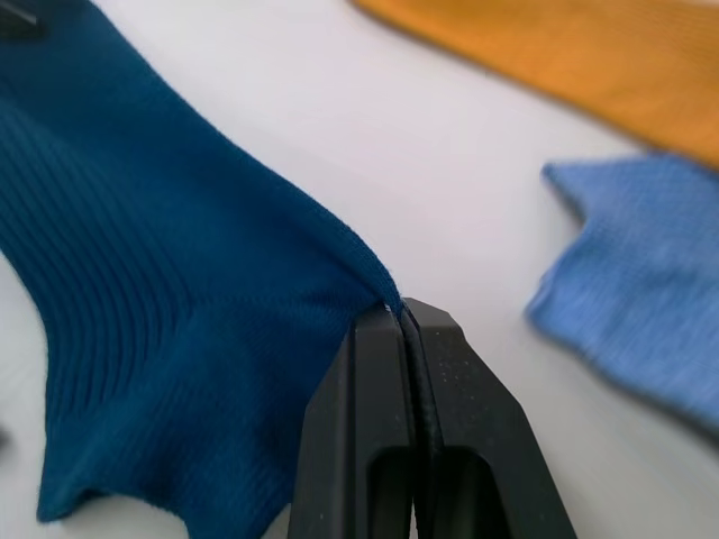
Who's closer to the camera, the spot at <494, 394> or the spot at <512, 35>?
the spot at <494, 394>

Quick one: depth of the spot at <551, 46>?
0.156 m

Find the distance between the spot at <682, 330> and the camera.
0.106 m

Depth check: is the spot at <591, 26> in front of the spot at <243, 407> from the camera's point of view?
no

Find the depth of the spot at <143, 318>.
0.109 m

